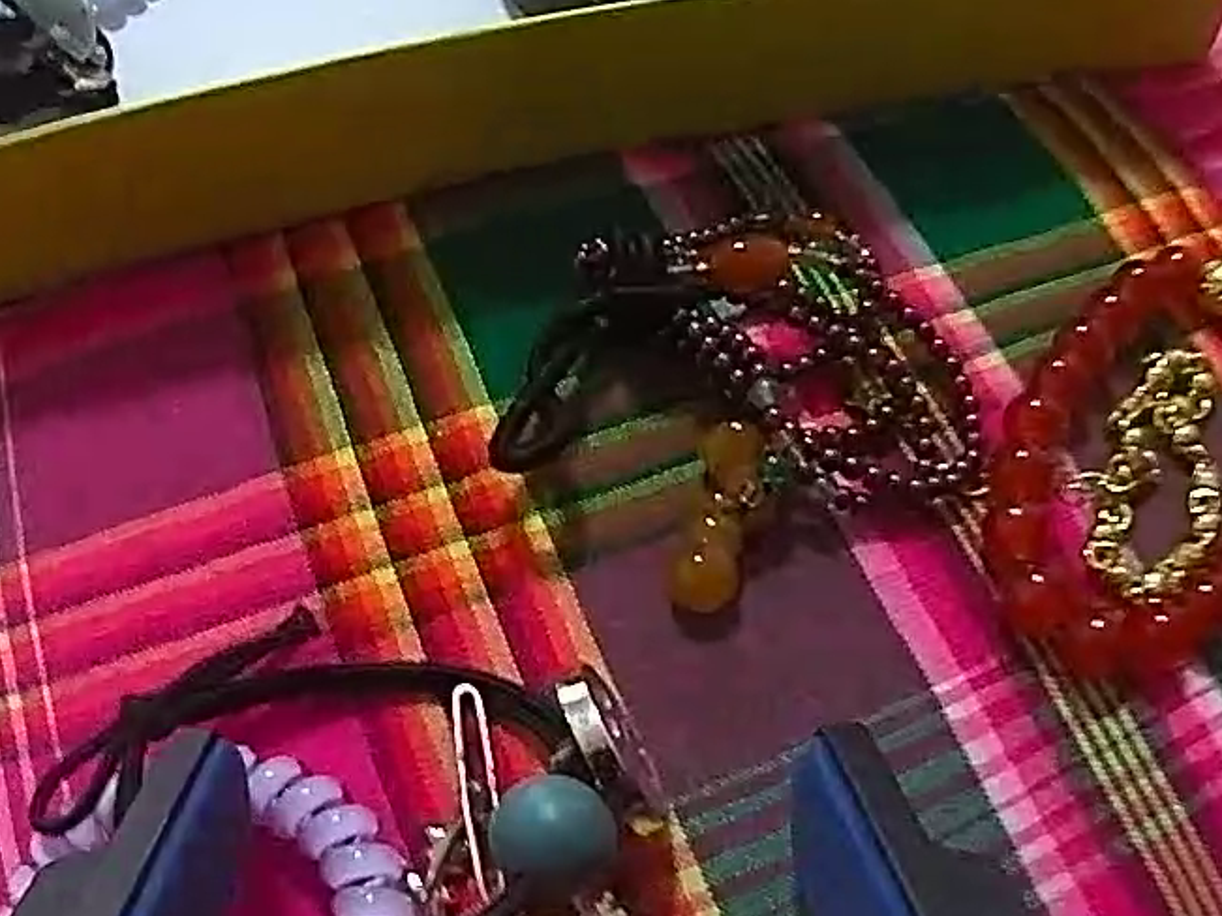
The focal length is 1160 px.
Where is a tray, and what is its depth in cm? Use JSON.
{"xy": [316, 17], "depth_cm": 21.0}
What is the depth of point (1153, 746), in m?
0.13
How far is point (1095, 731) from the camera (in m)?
0.13
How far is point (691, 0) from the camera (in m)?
0.16
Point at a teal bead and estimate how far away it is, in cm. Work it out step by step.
Position in the image: (556, 832)
Endpoints: (488, 830), (618, 830)
Size in the image = 618 - 488 = 130 px
Real size ≈ 1.3 cm
Distance = focal length × real size / size in the image = 1160 × 1.3 / 130 = 11.6 cm
